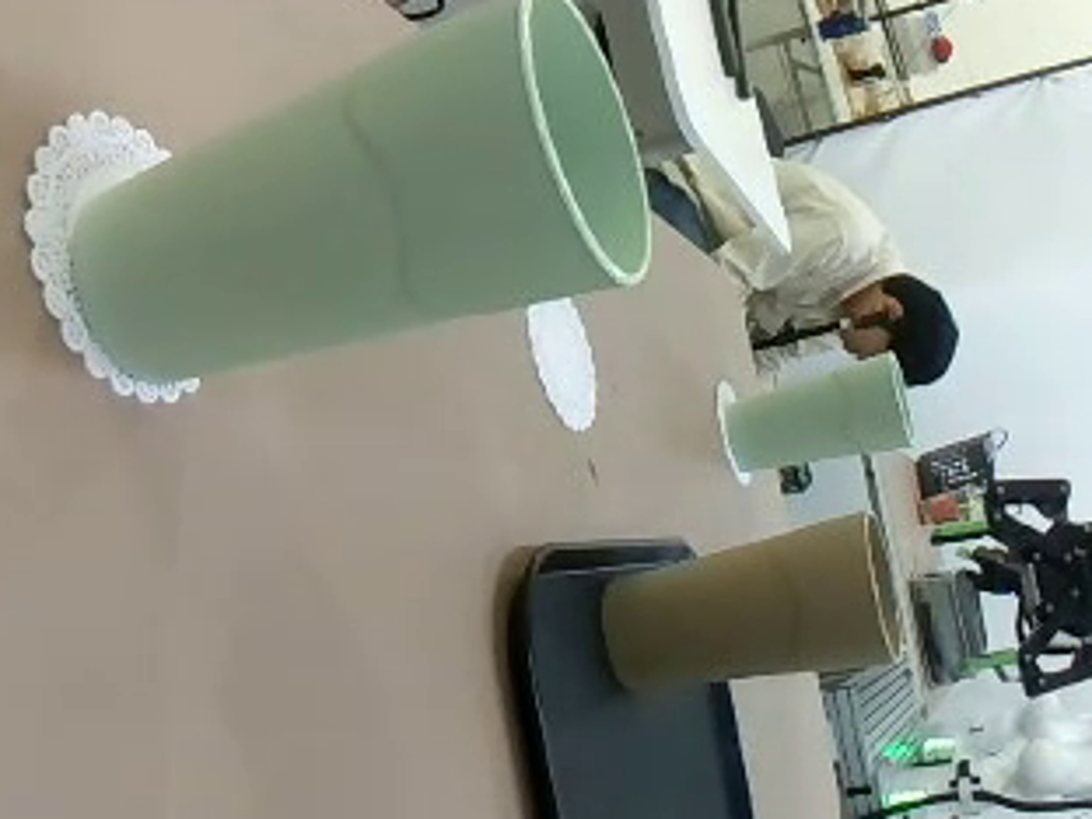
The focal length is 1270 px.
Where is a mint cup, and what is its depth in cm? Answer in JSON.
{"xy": [453, 180], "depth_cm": 30.7}
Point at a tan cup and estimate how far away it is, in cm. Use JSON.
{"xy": [796, 600], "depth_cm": 65.9}
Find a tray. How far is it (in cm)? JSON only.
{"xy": [631, 771], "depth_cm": 69.8}
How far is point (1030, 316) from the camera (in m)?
3.509
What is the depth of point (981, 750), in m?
2.660
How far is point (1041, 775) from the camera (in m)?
2.431
